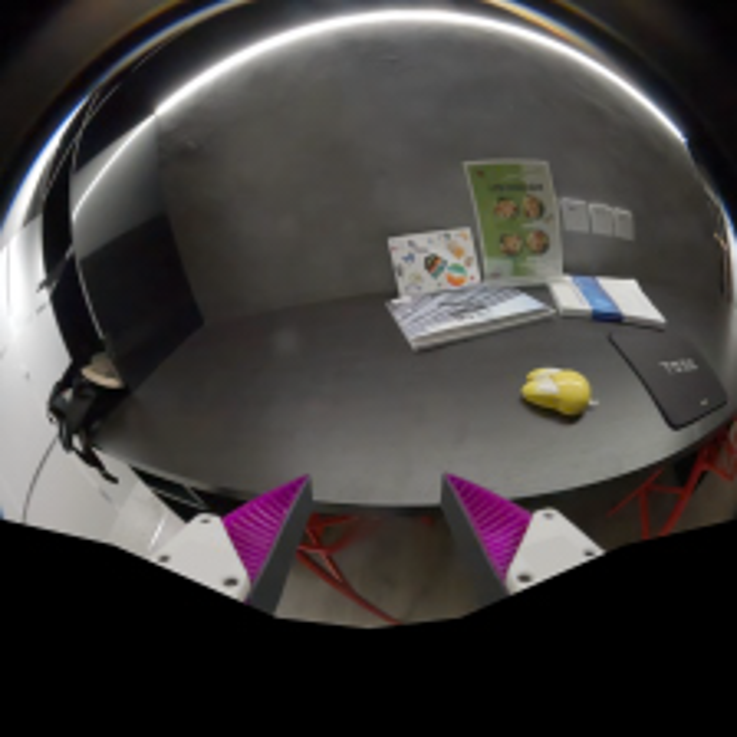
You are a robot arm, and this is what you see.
What depth does the camera see the dark grey desk near (330, 380) at? Use cm. Roughly is fine. Write not visible for anything that's not in the picture.
Answer: 46 cm
depth from camera for the point at (146, 406)
Use cm. Roughly is fine.
Answer: 51 cm
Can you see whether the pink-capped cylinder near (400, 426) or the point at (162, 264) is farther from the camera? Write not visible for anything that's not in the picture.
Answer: not visible
